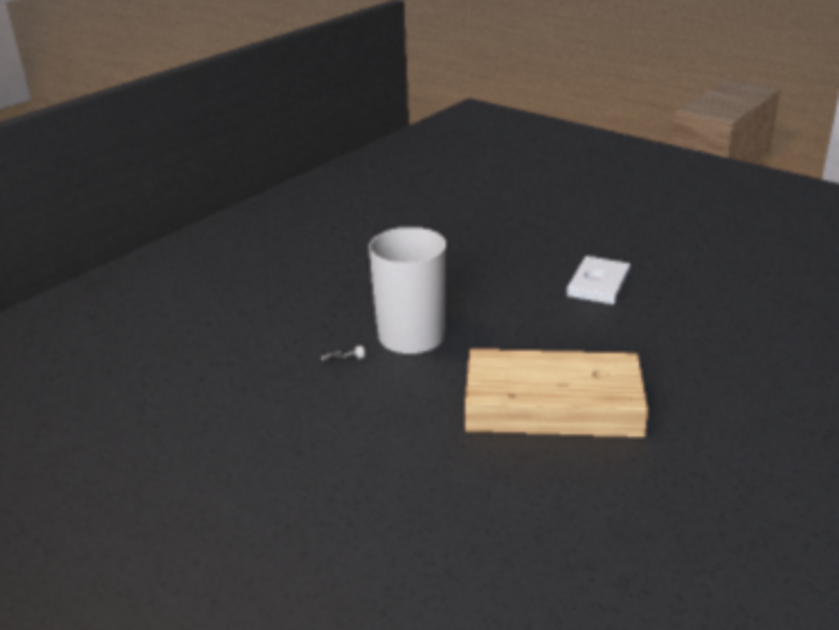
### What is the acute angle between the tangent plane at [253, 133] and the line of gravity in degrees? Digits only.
0

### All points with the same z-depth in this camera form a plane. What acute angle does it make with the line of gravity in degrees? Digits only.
32

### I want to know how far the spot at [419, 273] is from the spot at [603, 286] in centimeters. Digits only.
22.4

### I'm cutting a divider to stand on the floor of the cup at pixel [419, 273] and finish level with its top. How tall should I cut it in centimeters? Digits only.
9.3

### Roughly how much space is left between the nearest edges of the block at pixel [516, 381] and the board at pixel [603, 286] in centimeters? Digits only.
13.0

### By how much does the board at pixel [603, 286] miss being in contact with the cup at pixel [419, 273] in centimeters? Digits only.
14.1

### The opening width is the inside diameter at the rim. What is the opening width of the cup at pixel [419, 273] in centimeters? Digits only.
6.8

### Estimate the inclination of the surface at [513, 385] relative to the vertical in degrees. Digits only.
90

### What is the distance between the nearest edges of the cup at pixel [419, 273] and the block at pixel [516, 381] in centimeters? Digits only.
5.5

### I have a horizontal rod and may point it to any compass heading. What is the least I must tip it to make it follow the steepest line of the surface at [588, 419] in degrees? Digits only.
89

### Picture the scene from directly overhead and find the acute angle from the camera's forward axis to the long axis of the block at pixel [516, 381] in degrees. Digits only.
83

